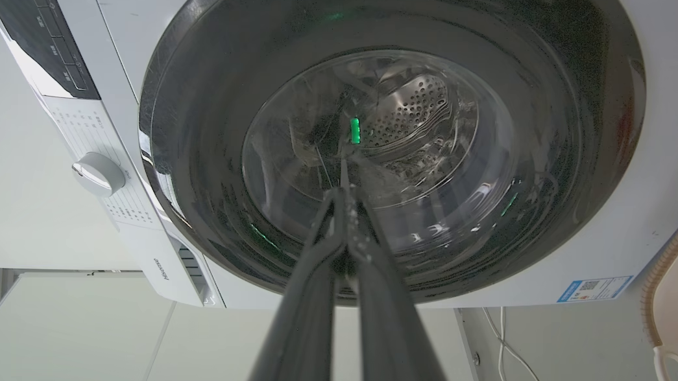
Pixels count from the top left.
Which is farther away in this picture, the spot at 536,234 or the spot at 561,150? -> The spot at 536,234.
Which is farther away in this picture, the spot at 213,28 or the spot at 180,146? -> The spot at 180,146.
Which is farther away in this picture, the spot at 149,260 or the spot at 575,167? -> The spot at 149,260.
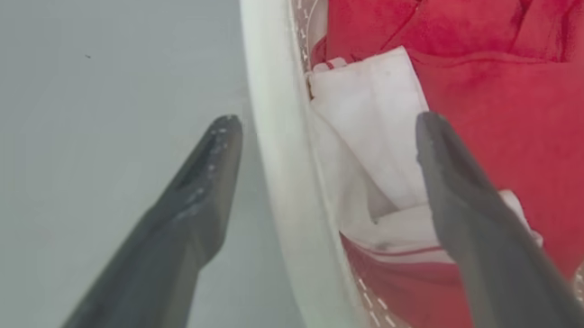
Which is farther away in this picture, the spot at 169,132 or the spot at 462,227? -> The spot at 169,132.
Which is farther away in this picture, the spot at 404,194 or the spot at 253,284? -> The spot at 253,284.
